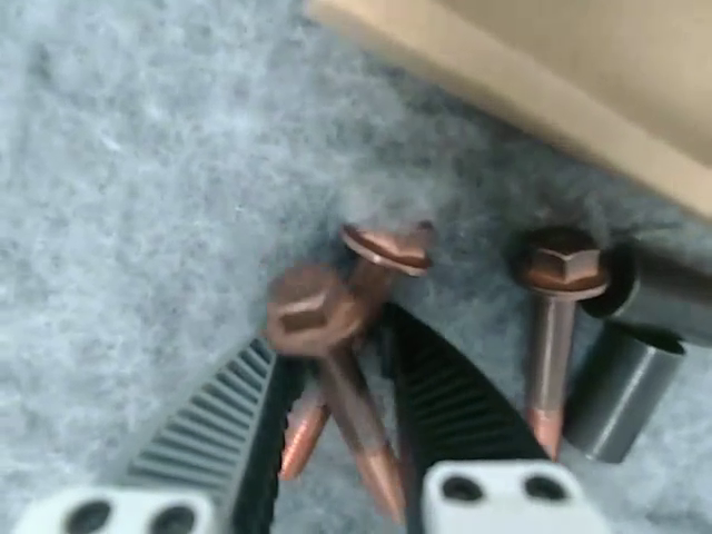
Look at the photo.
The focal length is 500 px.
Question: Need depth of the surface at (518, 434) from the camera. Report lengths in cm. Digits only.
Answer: 8.6

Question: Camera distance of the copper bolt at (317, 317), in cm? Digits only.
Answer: 10.1

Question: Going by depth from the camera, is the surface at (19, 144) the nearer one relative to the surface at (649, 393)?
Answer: Yes.

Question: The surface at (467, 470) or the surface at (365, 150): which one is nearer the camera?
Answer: surface at (467, 470)

